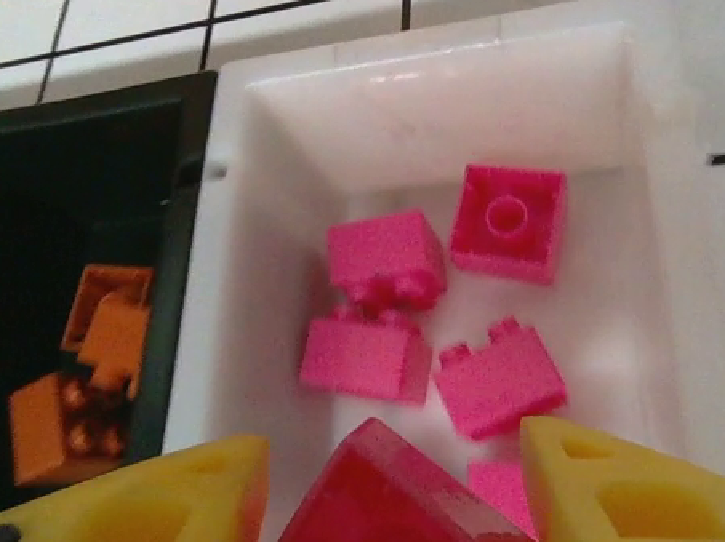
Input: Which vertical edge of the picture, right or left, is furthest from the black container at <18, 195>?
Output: right
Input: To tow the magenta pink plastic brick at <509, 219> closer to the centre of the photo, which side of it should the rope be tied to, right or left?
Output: left
